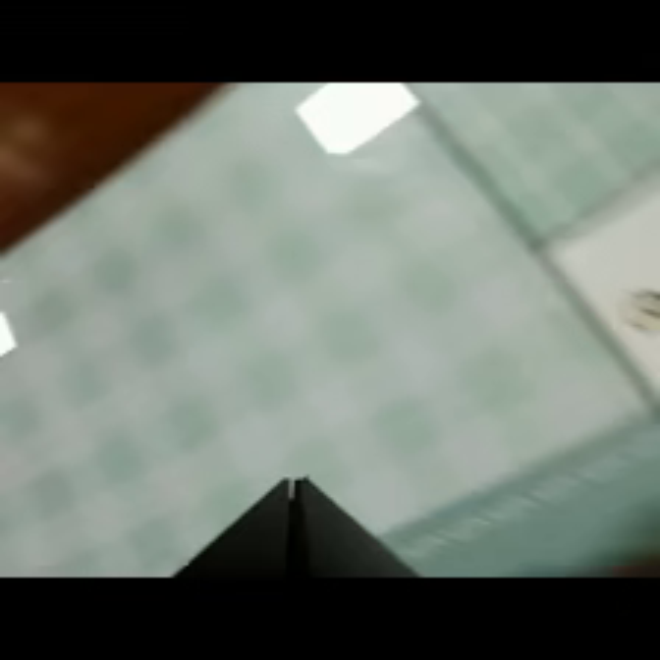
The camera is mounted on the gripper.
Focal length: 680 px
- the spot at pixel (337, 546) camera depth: 14.5 cm
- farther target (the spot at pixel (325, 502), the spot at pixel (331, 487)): the spot at pixel (331, 487)
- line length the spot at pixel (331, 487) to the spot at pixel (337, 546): 40.7 cm
